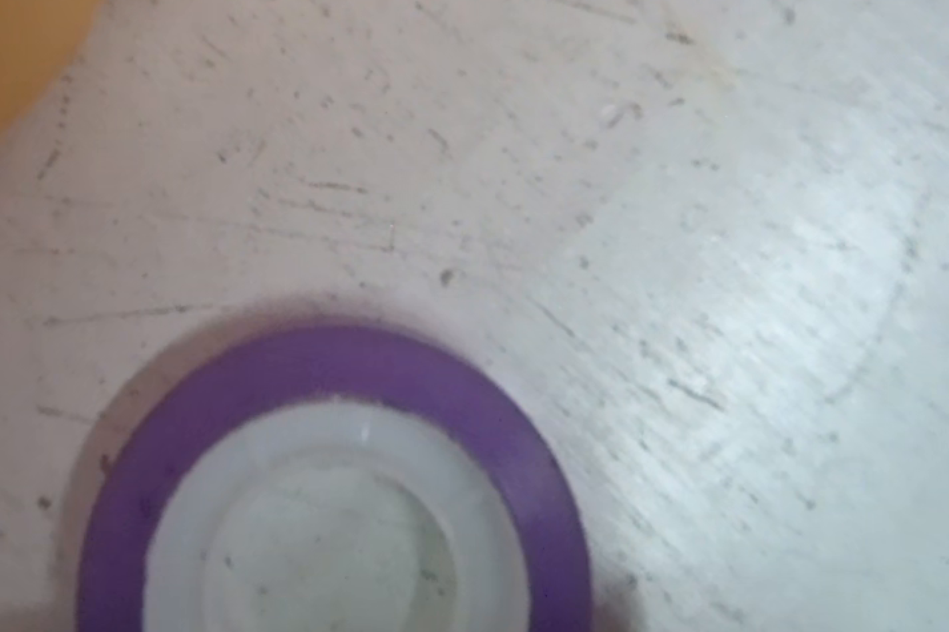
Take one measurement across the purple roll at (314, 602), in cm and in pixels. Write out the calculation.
Real span ≈ 5.5 cm
Edge pixels: (76, 602), (591, 602)
Apparent span = 591 - 76 = 515 px
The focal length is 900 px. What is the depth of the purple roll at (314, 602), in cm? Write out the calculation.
Distance from the camera = focal length × real span / apparent span = 900 × 5.5 / 515 = 9.6 cm
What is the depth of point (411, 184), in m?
0.10
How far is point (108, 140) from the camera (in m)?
0.10
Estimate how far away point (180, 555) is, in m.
0.10
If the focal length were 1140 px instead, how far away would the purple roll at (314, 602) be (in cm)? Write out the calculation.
Distance from the camera = focal length × real span / apparent span = 1140 × 5.5 / 515 = 12.2 cm
